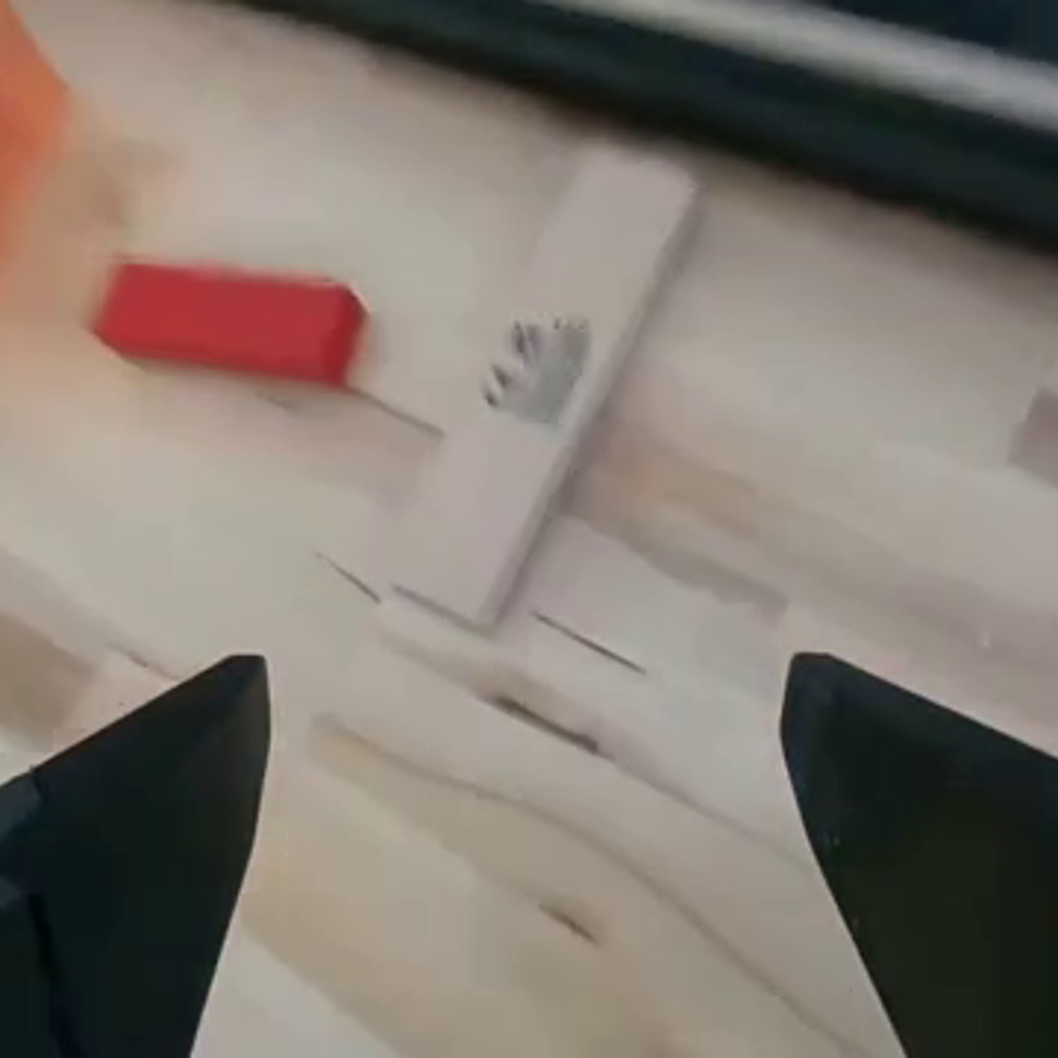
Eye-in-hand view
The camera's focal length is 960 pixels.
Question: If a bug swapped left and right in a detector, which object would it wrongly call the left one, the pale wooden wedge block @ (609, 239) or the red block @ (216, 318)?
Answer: the pale wooden wedge block

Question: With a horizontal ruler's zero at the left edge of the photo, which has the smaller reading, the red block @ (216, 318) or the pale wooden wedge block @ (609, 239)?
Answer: the red block

